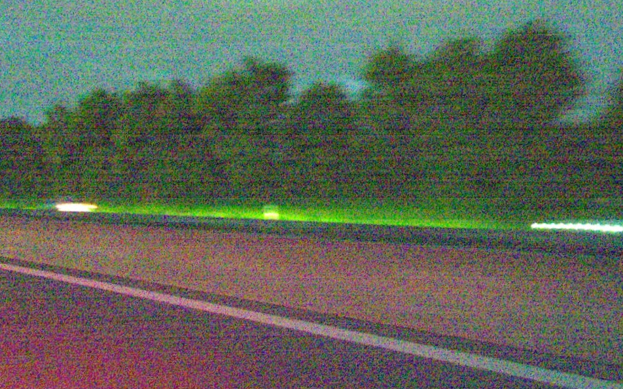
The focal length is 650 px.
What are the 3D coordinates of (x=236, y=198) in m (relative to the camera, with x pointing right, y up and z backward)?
(-5.42, -0.27, -48.40)

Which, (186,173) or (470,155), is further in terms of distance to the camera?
(186,173)

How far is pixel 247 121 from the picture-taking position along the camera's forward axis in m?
46.6

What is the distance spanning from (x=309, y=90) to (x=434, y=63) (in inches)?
364

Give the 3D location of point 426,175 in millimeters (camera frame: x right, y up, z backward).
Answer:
(6374, 1019, -35584)

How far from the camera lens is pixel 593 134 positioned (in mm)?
28759

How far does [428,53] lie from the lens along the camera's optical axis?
3756cm

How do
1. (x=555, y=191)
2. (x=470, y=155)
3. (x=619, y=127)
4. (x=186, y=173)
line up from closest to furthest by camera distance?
(x=619, y=127)
(x=555, y=191)
(x=470, y=155)
(x=186, y=173)

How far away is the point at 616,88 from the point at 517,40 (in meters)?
5.96

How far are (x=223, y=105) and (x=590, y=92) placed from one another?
25446mm

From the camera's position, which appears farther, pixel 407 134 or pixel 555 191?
pixel 407 134

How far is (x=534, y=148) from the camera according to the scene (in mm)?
30725

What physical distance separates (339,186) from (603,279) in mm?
35644

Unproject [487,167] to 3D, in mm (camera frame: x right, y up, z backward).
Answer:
(9094, 1369, -33031)

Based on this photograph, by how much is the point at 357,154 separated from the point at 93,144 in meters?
33.0

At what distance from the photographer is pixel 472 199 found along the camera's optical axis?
110ft

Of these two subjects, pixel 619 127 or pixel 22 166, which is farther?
pixel 22 166

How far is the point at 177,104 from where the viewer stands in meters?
51.3

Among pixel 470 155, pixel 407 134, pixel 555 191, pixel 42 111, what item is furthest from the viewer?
pixel 42 111

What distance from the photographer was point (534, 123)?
30837 millimetres

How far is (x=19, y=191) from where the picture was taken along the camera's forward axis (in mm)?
76857

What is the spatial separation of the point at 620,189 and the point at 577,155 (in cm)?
268

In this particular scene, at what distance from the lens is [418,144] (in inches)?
1394
